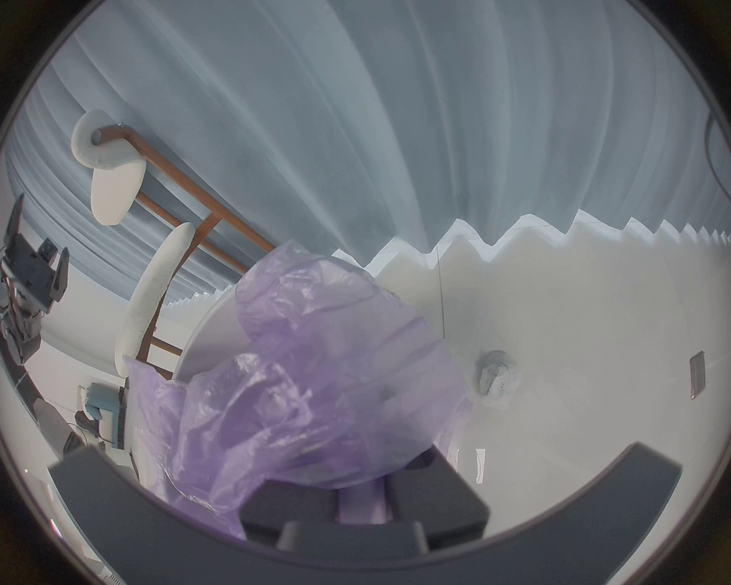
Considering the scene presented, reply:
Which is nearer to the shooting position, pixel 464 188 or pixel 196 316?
pixel 464 188

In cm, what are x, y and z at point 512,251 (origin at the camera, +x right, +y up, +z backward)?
(36.9, 10.2, -41.6)

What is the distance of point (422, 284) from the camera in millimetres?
499

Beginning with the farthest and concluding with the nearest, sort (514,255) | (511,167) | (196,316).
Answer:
(196,316), (514,255), (511,167)

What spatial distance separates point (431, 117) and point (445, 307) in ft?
1.288

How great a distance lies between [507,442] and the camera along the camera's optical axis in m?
0.263

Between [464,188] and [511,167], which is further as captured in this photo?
[464,188]

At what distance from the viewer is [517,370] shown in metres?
0.309

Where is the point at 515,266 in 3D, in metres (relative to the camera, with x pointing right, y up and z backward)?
(0.361, 0.062, -0.400)

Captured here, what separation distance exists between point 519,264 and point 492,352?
22.3cm

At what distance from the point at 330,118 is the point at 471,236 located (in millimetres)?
436

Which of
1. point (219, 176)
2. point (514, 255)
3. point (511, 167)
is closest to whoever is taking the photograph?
point (511, 167)

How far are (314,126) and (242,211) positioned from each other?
260 millimetres

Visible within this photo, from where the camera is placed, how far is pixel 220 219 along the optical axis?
380 millimetres

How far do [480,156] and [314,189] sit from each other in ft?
1.057

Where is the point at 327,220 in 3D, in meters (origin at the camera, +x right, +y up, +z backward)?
(-0.083, 0.161, -0.423)

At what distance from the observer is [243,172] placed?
35.6cm

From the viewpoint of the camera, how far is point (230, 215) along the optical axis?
1.235ft

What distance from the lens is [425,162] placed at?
30.9 centimetres

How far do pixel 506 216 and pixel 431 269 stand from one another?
0.225 meters

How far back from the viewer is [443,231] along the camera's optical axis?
463 mm

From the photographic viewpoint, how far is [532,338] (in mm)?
323

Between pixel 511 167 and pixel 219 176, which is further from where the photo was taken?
pixel 219 176
